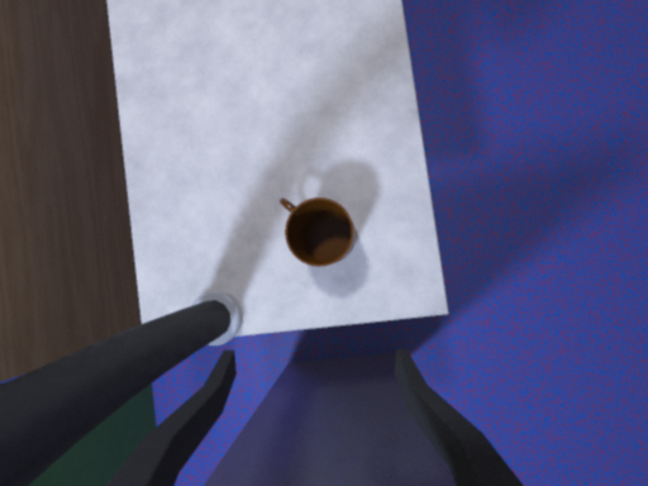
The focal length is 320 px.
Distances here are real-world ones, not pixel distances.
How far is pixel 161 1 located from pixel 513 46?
1.434 m

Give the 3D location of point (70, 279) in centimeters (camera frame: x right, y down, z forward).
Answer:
(-50.0, 7.1, 62.8)

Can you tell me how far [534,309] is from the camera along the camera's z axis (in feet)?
4.401

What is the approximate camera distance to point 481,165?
138.4cm

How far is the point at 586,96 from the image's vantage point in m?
1.336

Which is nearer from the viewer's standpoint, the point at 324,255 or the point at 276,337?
the point at 324,255

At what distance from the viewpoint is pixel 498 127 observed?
137.9 cm

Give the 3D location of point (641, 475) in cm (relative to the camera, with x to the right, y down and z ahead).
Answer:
(126.8, 92.9, 127.5)

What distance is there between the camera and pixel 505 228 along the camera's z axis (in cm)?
136.5

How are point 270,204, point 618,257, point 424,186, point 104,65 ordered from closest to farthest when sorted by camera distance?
1. point 424,186
2. point 270,204
3. point 104,65
4. point 618,257

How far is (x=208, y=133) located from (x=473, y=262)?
1.213 m

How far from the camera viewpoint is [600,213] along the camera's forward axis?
1318 mm

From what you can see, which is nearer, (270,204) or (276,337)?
(270,204)

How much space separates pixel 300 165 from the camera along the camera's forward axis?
1.764 ft

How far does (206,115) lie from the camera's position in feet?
1.844

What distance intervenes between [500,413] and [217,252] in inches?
55.66

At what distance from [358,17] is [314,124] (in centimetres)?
19.2
